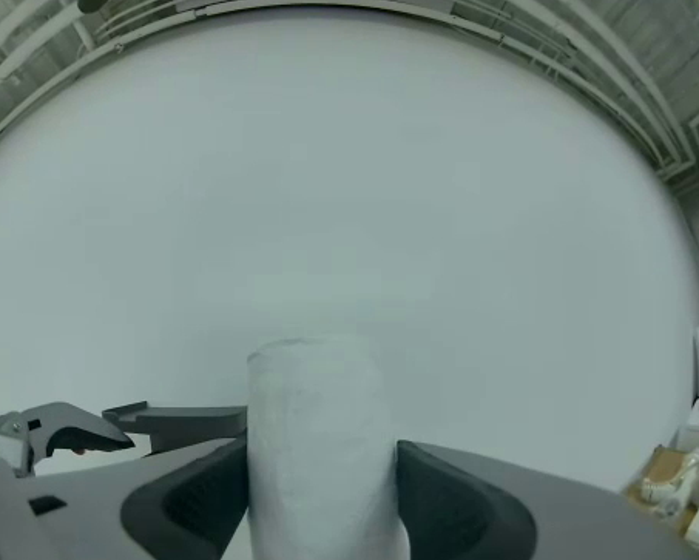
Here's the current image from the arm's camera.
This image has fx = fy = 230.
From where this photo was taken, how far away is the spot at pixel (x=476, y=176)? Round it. 46 centimetres
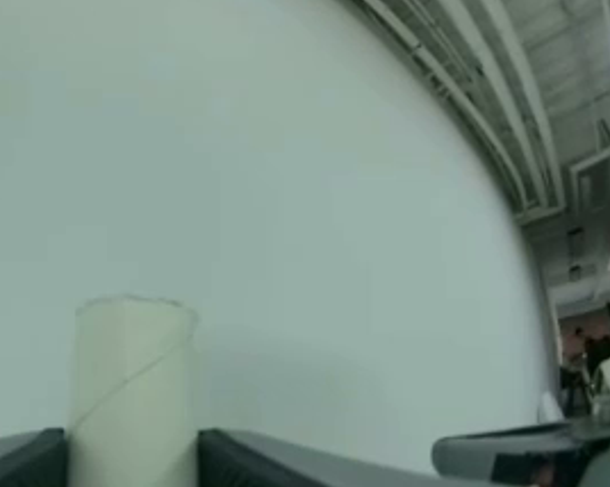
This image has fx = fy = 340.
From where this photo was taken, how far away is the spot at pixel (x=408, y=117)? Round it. 120 centimetres
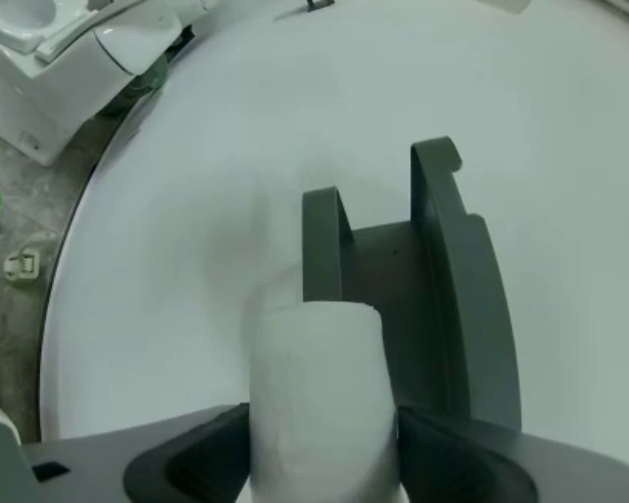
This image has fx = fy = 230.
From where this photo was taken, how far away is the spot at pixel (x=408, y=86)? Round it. 30 centimetres
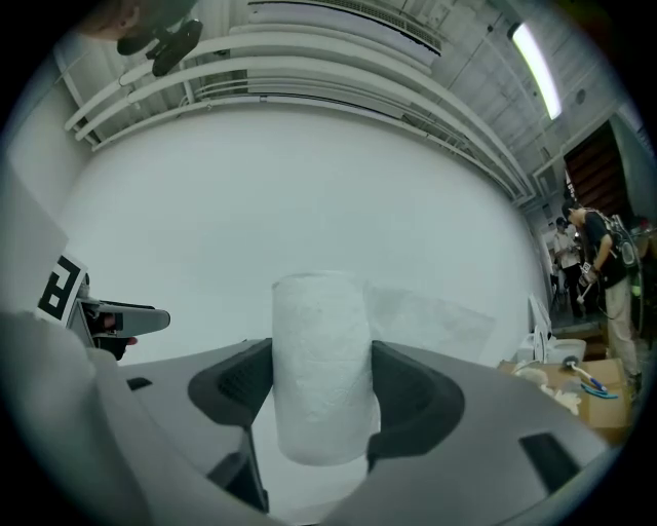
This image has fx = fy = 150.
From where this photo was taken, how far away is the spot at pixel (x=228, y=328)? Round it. 40 centimetres
